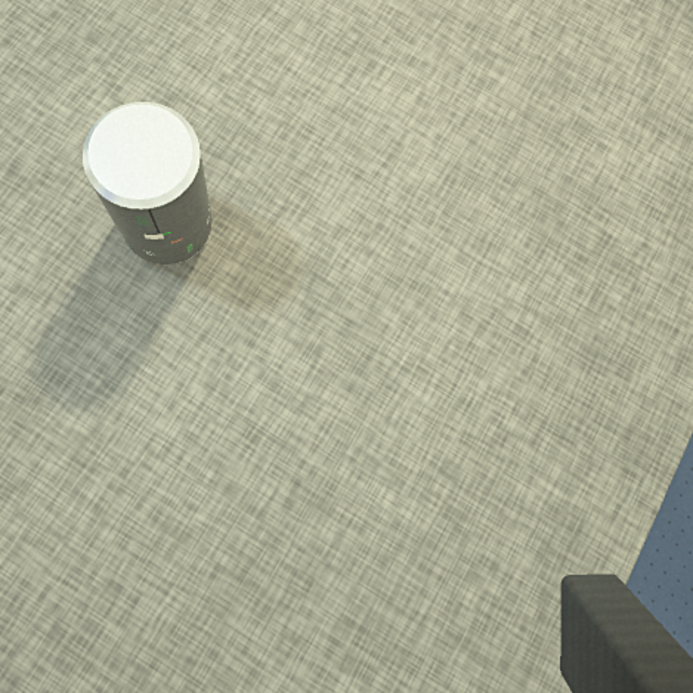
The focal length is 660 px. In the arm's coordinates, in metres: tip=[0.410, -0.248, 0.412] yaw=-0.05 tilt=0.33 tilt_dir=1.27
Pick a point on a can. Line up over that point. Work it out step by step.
Can: at (149, 181)
Where the gripper would land: (252, 495)
Gap right in the picture: about -0.056 m
Gap up in the picture: about 0.177 m
Picture right, in the arm's axes = (cos(yaw), sin(yaw)) = (cos(-0.05), sin(-0.05)) = (0.999, -0.050)
Picture up, in the arm's axes = (-sin(yaw), cos(yaw)) = (0.050, 0.999)
Move = gap right * picture right + gap up * picture up = -0.056 * (0.999, -0.050) + 0.177 * (0.050, 0.999) = (-0.047, 0.180) m
New position = tip + move = (0.410, -0.248) + (-0.047, 0.180) = (0.363, -0.068) m
Distance to move = sqrt((-0.047)^2 + 0.180^2) = 0.186 m
Lined up before moving (within 0.02 m)? 0.186 >= 0.02, so no
